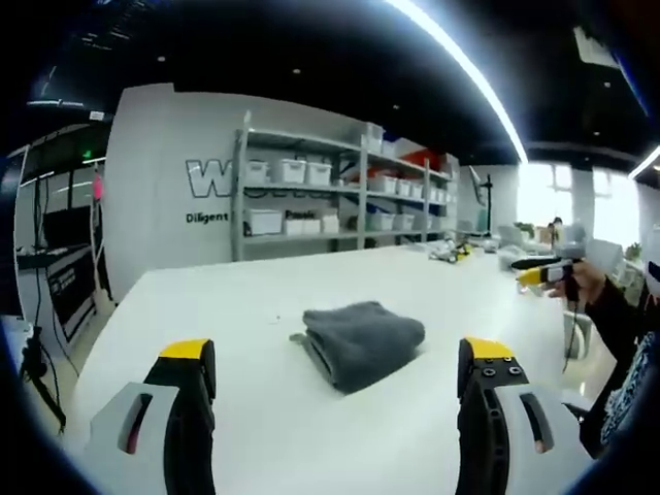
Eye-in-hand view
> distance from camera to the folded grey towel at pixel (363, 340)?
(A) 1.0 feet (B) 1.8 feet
(A)
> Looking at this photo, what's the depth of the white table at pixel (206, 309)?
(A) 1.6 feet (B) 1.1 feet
(A)
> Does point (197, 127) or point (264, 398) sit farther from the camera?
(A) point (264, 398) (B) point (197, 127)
(B)
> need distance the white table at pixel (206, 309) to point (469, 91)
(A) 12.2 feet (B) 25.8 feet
(A)
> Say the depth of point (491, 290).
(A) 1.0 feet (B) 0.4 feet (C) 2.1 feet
(C)
